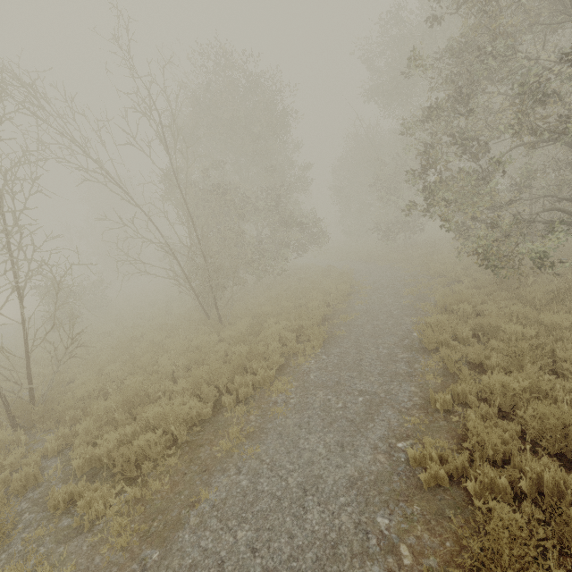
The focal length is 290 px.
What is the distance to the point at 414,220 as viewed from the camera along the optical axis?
2066 centimetres

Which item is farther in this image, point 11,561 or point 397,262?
point 397,262

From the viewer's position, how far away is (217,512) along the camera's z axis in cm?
419

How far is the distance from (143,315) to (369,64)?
2415cm

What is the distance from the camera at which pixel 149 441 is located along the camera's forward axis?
555cm

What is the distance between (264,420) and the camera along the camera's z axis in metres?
6.03

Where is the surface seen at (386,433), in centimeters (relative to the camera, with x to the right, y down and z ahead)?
(178, 261, 507)

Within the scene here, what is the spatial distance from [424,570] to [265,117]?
18759 millimetres

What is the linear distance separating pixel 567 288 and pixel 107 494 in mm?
12209

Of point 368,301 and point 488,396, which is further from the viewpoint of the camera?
point 368,301

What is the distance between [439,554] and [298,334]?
24.1 feet

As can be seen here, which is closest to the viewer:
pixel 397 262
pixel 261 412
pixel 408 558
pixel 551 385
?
pixel 408 558

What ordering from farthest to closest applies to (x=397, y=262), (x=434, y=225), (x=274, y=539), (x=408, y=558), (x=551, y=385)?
(x=434, y=225) > (x=397, y=262) > (x=551, y=385) > (x=274, y=539) > (x=408, y=558)

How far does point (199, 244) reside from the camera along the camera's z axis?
11.8 metres

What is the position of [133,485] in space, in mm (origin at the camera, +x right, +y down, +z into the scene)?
(-2514, 3296, 4719)

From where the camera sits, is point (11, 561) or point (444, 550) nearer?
point (444, 550)

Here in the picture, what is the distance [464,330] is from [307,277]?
36.9ft

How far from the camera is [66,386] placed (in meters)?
8.88

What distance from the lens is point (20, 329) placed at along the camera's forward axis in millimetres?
18594

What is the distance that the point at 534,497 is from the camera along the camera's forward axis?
141 inches

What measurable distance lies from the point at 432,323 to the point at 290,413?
4.71m

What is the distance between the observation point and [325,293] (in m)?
14.2
